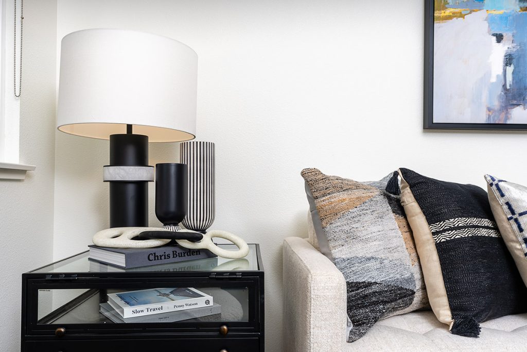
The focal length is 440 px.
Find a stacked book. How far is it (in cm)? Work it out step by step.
Pixel: (145, 256)
Edge pixels: (88, 257), (215, 255)
Size in pixels = √((215 − 88)² + (257 − 255)²) = 127 px
True size ≈ 35.8 cm
Depth = focal length × true size / size in pixels = 440 × 35.8 / 127 = 124.0 cm
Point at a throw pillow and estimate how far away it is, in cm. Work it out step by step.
Pixel: (366, 247)
Edge pixels: (334, 176), (396, 314)
Size in pixels = √((396 − 334)² + (314 − 176)²) = 151 px
True size ≈ 45.3 cm
Depth = focal length × true size / size in pixels = 440 × 45.3 / 151 = 132.0 cm
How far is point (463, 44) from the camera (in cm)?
182.4
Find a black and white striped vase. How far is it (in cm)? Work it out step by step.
Pixel: (199, 184)
Edge pixels: (198, 141), (200, 232)
Size in pixels = √((200 − 198)² + (232 − 141)²) = 91 px
True size ≈ 32.2 cm
Depth = focal length × true size / size in pixels = 440 × 32.2 / 91 = 155.7 cm
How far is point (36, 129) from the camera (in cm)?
163.6
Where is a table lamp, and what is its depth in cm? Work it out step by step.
Pixel: (126, 105)
Edge pixels: (120, 30), (139, 225)
Size in pixels = √((139 − 120)² + (225 − 30)²) = 196 px
True size ≈ 60.4 cm
Depth = focal length × true size / size in pixels = 440 × 60.4 / 196 = 135.6 cm
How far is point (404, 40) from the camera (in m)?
1.842
